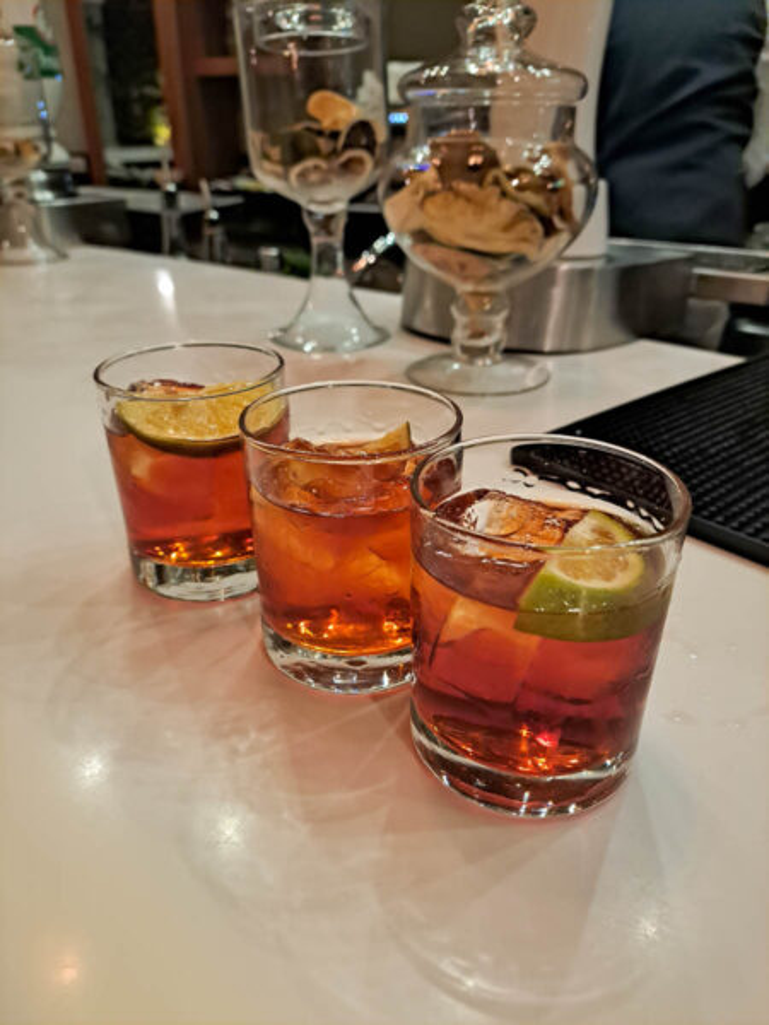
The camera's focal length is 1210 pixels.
grip width for the cocktail glass at column 539, row 614 (inches): 2.9
length estimate for the lemon slice at column 188, row 414 (inches): 2.2
more distant: the lemon slice at column 188, row 414 or the ice cube at column 510, row 516: lemon slice
the cocktail glass at column 539, row 614 max extent (inches): 4.3
point-to-point distance the ice cube at column 510, row 516–the lemon slice at column 188, row 414 (inches): 5.3
